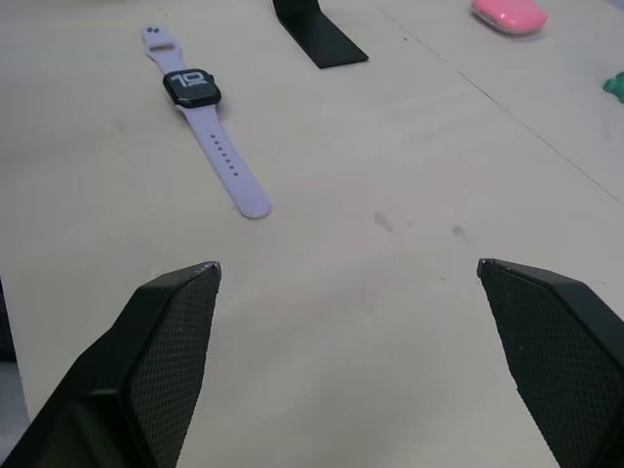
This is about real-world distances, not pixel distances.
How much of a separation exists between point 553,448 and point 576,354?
0.070ft

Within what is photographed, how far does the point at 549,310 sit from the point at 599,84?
482 millimetres

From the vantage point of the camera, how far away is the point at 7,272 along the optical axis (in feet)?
0.638

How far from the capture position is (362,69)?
36.7cm

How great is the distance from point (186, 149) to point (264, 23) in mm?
204

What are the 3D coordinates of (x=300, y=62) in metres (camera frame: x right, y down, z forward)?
(-0.011, -0.160, 0.356)

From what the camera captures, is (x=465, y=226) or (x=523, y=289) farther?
(x=465, y=226)

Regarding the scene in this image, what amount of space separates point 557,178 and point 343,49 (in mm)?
232

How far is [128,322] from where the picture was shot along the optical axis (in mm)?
66

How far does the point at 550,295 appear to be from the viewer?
7.3 cm

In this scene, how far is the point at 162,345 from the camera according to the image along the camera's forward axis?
0.215 ft

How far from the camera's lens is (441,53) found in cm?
41.1

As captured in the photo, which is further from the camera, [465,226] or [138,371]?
[465,226]

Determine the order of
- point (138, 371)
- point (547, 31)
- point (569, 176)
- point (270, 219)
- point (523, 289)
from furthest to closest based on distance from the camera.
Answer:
1. point (547, 31)
2. point (569, 176)
3. point (270, 219)
4. point (523, 289)
5. point (138, 371)

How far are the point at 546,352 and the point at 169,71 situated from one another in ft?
1.076

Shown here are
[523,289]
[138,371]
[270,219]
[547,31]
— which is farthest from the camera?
[547,31]

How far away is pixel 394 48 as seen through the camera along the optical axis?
40.2 centimetres

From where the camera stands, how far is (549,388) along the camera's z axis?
7.3 cm

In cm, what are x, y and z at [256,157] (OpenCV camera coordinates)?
(-4.0, -5.3, 27.1)

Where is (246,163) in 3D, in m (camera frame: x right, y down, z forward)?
(-0.047, -0.048, 0.266)

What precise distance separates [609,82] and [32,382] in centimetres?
56.2

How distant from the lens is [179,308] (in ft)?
0.245

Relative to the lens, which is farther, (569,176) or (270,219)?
(569,176)
